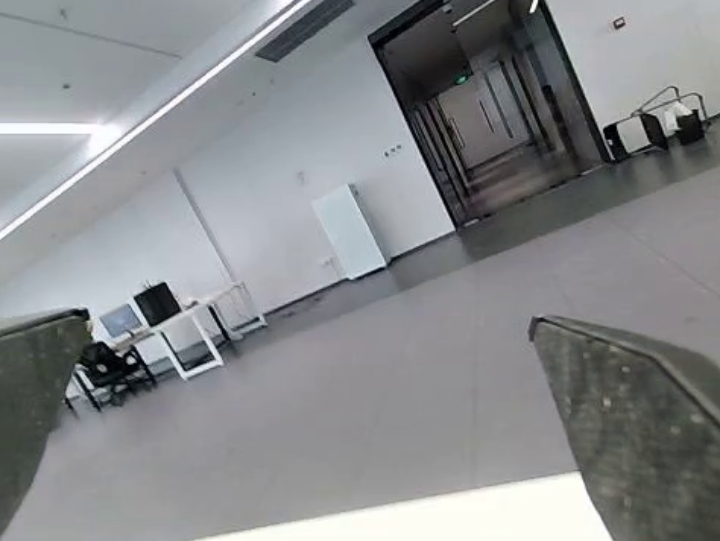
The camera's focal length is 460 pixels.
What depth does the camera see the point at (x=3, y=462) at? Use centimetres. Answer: ~6.2 cm
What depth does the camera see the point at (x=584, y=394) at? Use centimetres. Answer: ~8.1 cm
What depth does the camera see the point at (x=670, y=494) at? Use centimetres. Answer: ~6.3 cm
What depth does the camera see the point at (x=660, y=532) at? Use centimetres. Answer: ~6.5 cm
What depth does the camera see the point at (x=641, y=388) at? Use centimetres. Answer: ~6.8 cm
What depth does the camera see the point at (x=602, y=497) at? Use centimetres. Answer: ~7.7 cm
